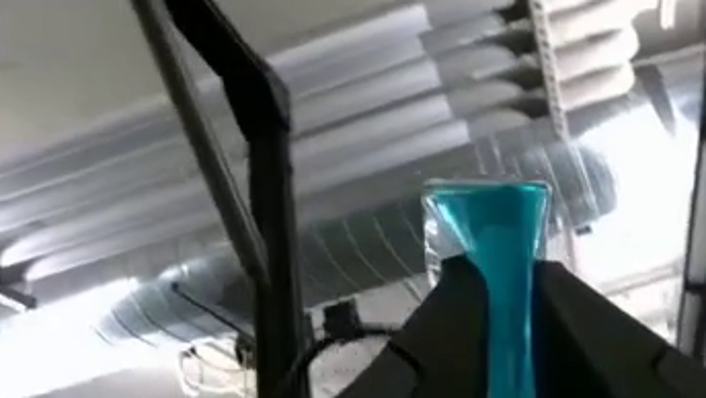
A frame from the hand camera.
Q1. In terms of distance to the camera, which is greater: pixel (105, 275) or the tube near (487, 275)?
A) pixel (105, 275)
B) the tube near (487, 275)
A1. A) pixel (105, 275)

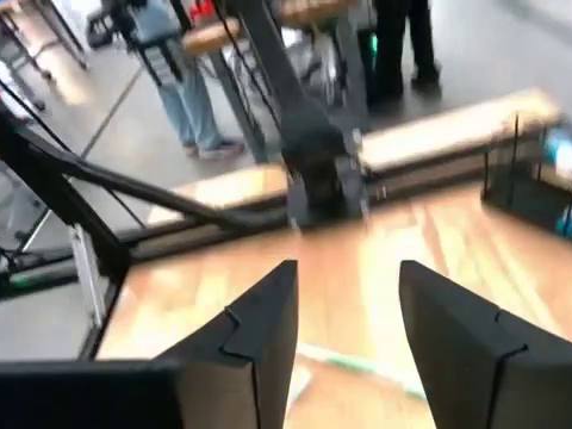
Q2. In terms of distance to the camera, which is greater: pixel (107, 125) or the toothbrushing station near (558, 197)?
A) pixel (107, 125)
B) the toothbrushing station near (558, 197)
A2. A) pixel (107, 125)

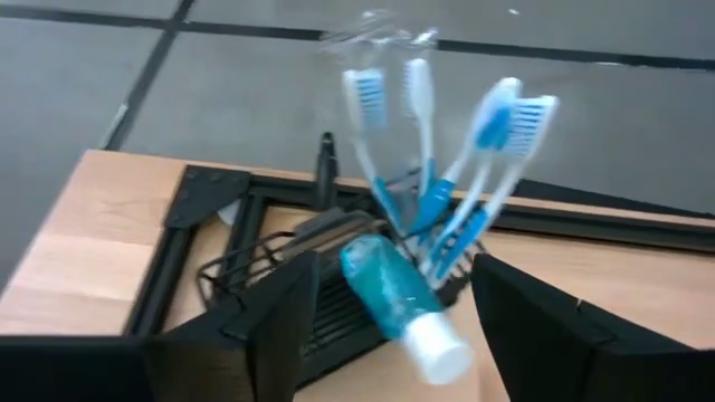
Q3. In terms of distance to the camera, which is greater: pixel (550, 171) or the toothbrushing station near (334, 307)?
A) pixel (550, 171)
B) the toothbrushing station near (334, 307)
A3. A) pixel (550, 171)

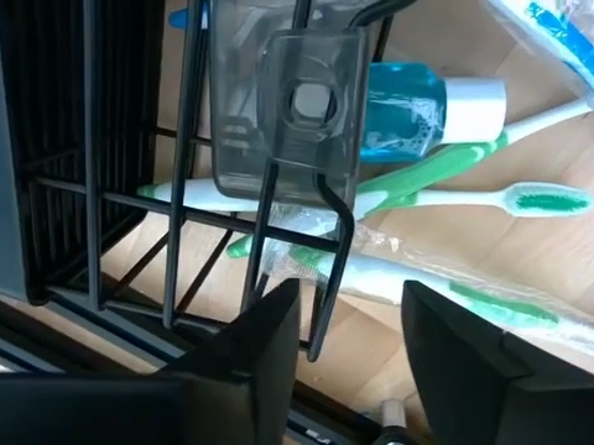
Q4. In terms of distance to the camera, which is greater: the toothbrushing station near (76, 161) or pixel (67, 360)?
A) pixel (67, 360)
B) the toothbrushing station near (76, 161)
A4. A) pixel (67, 360)

